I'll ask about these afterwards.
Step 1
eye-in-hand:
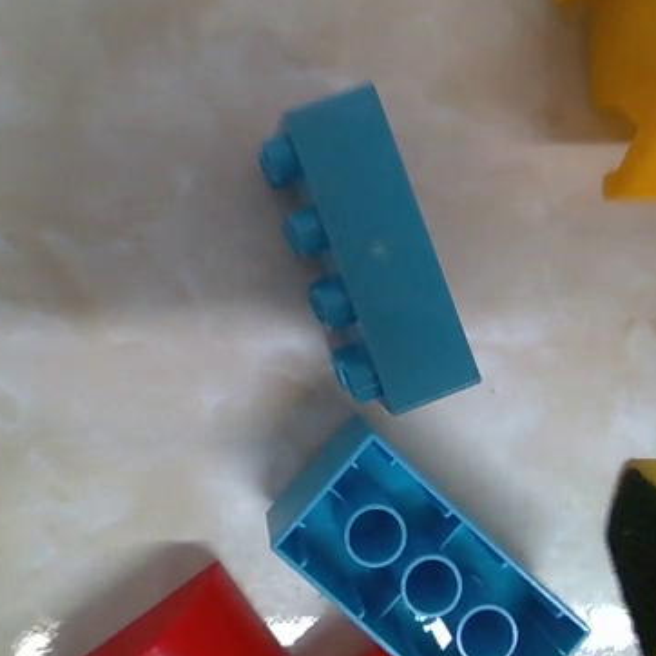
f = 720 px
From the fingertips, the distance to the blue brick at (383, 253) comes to 5.8 cm.
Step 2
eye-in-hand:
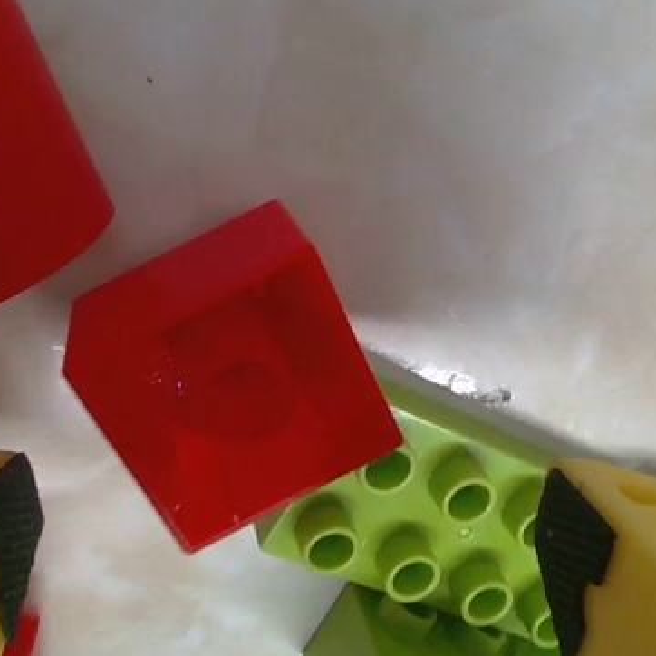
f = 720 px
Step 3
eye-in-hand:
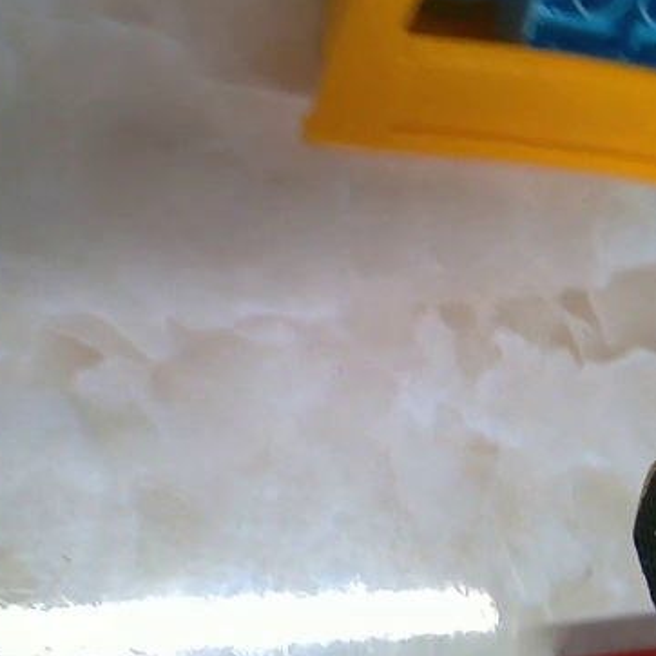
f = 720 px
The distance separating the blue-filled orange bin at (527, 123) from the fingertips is 9.4 cm.
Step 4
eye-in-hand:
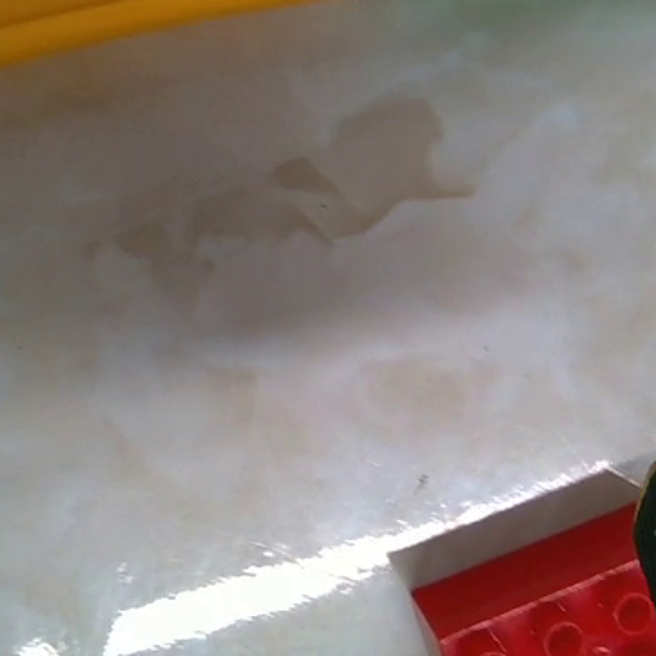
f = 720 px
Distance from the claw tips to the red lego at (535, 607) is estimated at 8.9 cm.
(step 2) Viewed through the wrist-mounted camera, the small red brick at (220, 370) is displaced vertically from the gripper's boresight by 1.9 cm up.
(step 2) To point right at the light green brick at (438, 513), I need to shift 2.5 cm right and 2.0 cm down.
